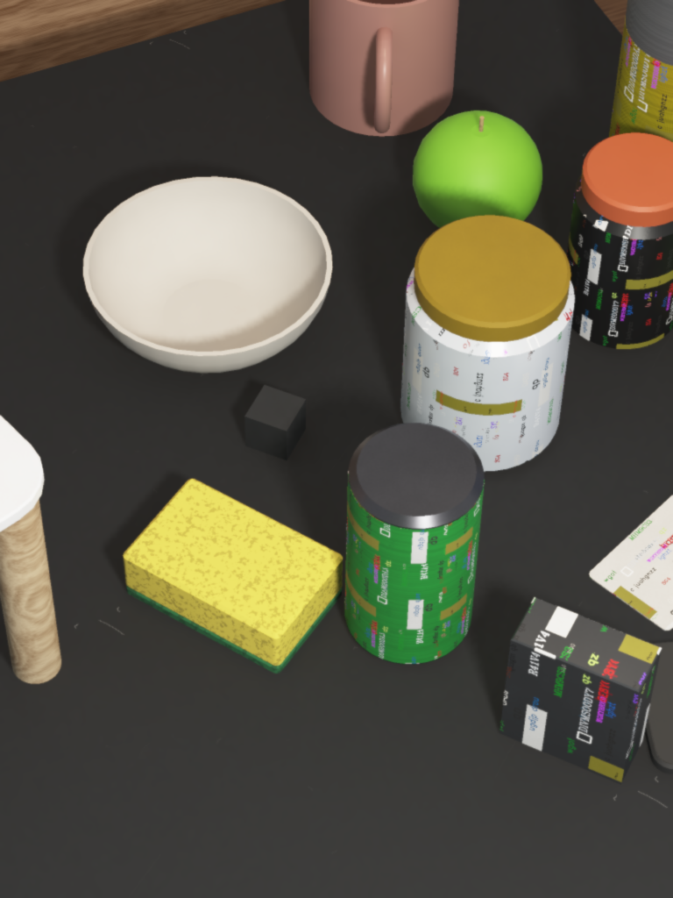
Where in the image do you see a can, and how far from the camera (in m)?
(412, 542), 1.120 m

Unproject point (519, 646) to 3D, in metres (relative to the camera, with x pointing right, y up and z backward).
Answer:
(0.087, -0.094, -1.116)

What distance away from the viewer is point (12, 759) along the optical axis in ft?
3.825

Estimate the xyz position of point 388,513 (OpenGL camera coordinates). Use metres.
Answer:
(0.025, -0.031, -1.114)

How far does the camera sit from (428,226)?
1.408 meters

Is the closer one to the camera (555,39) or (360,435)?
(360,435)

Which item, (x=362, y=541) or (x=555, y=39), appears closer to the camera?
(x=362, y=541)

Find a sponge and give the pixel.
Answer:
(234, 574)

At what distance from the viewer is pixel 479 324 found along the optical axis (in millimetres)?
1196

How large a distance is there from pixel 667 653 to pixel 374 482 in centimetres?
19.1

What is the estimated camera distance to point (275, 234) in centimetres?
137.0

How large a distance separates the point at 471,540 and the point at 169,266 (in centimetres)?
32.1

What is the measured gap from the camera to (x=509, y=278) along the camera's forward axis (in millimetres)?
1216

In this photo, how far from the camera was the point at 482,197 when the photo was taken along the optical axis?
4.434ft

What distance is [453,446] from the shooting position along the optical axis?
113.9cm

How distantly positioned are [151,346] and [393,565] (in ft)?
0.735

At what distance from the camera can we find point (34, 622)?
1.155 metres

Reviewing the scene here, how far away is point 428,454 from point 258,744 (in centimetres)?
17.1

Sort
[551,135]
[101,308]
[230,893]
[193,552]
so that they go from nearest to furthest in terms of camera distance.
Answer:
[230,893]
[193,552]
[101,308]
[551,135]
